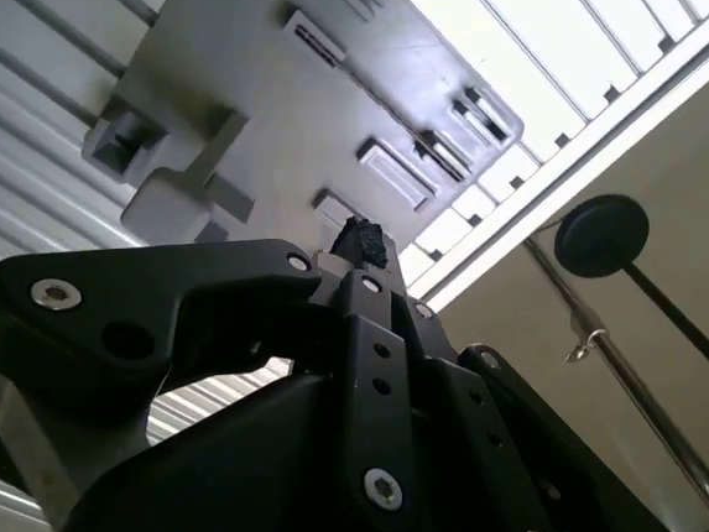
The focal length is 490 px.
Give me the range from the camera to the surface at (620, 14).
11.6 inches
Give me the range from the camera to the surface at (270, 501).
2.4 inches
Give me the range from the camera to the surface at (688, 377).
62.0 inches
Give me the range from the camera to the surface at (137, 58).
11.6 inches
